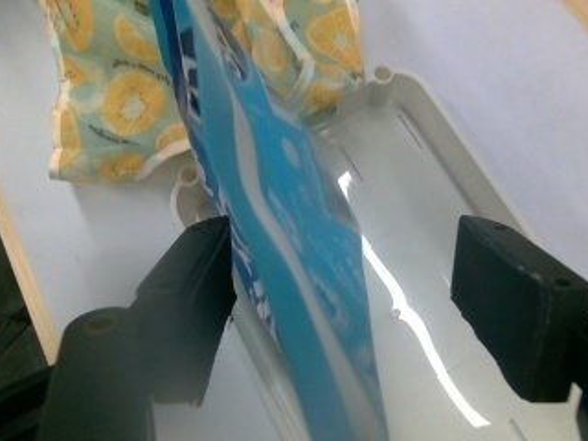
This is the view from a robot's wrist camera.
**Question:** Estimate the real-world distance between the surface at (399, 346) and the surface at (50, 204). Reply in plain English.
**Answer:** The distance from the surface at (399, 346) to the surface at (50, 204) is 300 millimeters.

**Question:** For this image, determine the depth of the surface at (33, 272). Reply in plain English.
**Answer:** The camera is separated from the surface at (33, 272) by 324 millimeters.

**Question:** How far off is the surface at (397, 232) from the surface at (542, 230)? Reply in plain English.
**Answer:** The real-world distance between the surface at (542, 230) and the surface at (397, 232) is approximately 112 millimeters.

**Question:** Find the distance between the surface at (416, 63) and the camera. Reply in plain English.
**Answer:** Relative to the camera, the surface at (416, 63) sits at a depth of 340 millimeters.

